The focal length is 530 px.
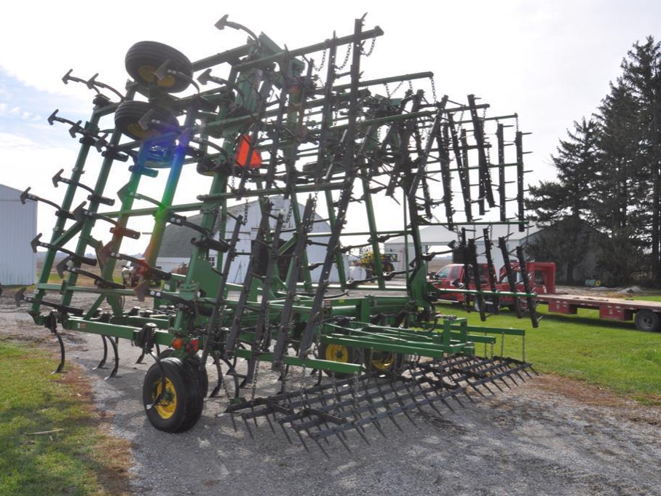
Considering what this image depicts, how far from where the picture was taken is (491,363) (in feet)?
20.3

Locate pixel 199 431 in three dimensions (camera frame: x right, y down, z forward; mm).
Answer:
(-1275, 1778, 5073)

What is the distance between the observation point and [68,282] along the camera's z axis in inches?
270

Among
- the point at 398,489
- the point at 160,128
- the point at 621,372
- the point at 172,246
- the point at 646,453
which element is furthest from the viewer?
the point at 172,246

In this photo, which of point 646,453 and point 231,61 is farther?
point 231,61

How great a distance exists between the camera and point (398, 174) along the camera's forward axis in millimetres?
6514

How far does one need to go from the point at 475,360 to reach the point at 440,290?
1051mm

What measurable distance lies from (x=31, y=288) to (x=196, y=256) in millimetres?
23569

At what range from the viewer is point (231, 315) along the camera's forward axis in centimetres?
542

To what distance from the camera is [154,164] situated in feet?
23.3

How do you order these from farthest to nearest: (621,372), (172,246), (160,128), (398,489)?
(172,246)
(621,372)
(160,128)
(398,489)

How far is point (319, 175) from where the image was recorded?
4.67 m

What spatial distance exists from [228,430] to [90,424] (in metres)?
1.41

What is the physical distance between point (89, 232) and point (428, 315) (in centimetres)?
454

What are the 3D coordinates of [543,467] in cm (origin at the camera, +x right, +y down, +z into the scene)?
(174, 180, 435)

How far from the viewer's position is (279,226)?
4929 millimetres

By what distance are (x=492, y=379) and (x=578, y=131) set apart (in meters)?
40.0

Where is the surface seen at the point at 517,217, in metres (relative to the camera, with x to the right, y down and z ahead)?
(2.30, -0.38, 6.51)

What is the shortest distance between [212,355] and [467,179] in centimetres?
394

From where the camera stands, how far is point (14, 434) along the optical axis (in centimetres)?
480

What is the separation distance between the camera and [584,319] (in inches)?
644

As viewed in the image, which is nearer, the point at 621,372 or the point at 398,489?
the point at 398,489

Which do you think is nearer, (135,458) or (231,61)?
(135,458)
